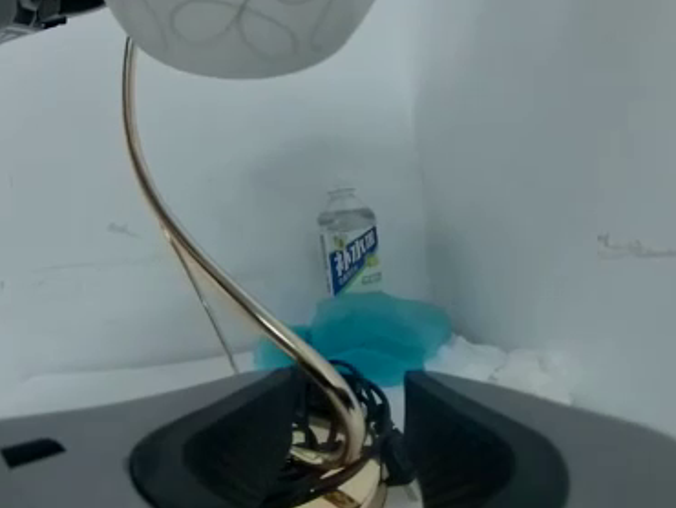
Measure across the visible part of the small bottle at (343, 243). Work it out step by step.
Real size ≈ 6.1 cm
Edge pixels: (323, 247), (379, 238)
Apparent size = √((379 - 323)² + (247 - 238)²) = 57 px
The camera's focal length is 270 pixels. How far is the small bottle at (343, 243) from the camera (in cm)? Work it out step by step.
Distance = focal length × real size / apparent size = 270 × 6.1 / 57 = 28.9 cm
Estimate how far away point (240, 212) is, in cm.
30.7
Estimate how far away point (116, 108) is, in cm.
25.8
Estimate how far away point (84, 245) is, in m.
0.269
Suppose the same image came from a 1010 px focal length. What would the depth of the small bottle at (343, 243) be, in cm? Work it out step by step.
Distance = focal length × real size / apparent size = 1010 × 6.1 / 57 = 108.1 cm
